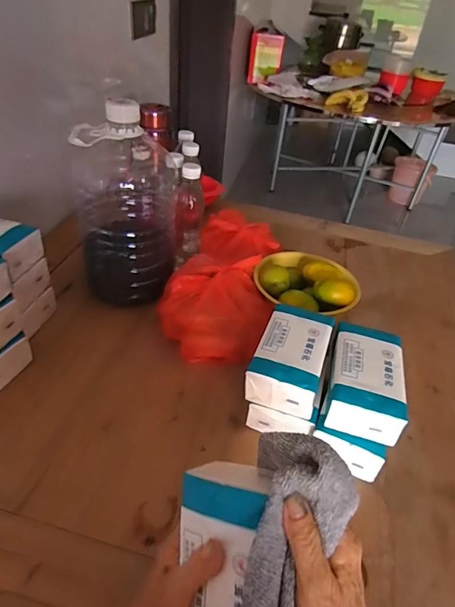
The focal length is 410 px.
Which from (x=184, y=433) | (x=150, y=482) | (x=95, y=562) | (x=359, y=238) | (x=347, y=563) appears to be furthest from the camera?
(x=359, y=238)

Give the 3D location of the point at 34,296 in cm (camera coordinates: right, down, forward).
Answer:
(-31.1, -1.1, 65.2)

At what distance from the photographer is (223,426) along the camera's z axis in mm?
568

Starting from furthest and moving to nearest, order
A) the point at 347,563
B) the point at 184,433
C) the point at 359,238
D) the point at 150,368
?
the point at 359,238
the point at 150,368
the point at 184,433
the point at 347,563

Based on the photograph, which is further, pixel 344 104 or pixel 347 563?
pixel 344 104

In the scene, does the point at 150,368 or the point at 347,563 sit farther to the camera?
the point at 150,368

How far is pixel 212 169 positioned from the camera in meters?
2.477

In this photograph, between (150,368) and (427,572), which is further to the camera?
(150,368)

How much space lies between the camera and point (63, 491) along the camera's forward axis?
0.485m

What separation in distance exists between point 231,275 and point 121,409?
27.3 cm

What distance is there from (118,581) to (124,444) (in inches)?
6.26

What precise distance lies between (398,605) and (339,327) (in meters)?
0.329

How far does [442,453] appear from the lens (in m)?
0.574

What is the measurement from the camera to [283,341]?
0.552 meters

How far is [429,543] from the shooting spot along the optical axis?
1.573ft

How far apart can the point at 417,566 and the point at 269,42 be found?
9.021ft

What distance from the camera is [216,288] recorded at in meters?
0.650

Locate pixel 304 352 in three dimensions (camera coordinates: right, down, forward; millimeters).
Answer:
(102, 64, 537)

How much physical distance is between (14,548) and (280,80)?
2556 mm

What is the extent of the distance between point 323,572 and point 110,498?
0.997 ft

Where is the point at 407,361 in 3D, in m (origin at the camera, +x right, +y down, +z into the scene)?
(0.314, 0.101, 0.711)

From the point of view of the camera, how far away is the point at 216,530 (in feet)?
1.035

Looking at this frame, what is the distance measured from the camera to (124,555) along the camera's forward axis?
442 millimetres
